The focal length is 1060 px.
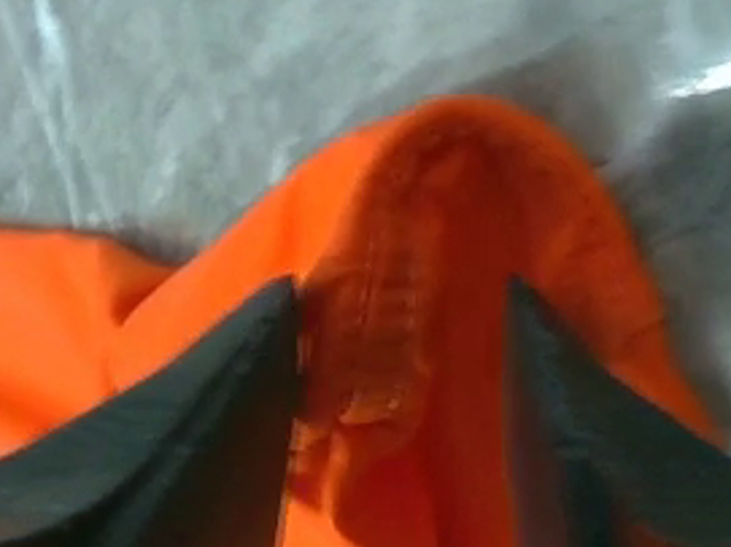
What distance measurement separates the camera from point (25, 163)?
13.23 inches

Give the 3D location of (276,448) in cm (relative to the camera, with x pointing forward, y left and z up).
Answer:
(12.8, 1.0, -2.0)

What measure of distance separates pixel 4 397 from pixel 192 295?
0.21 m

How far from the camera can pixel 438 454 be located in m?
0.17

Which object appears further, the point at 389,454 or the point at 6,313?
the point at 6,313

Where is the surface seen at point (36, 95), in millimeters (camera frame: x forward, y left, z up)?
(308, 94, 51)

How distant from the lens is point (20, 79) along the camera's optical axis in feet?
1.02

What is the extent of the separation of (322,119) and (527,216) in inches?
2.29

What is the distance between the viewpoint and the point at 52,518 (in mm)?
70

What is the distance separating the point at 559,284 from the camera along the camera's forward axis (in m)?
0.15

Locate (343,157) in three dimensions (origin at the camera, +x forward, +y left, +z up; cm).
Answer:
(17.9, 0.3, 2.0)

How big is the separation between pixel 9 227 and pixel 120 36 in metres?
0.14

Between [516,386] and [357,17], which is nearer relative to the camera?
[516,386]

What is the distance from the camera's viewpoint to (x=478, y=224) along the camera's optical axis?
157 millimetres

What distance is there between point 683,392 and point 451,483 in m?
0.04

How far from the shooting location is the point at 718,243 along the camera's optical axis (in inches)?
5.40

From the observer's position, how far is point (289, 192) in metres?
0.19

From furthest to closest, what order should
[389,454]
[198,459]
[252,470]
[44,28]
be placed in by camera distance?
[44,28] > [389,454] > [252,470] > [198,459]

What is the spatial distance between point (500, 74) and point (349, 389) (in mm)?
52

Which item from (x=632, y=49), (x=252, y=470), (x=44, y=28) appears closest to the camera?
(x=252, y=470)

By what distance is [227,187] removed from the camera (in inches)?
9.34

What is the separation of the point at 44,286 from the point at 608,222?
23.1 cm

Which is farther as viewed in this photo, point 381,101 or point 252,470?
point 381,101
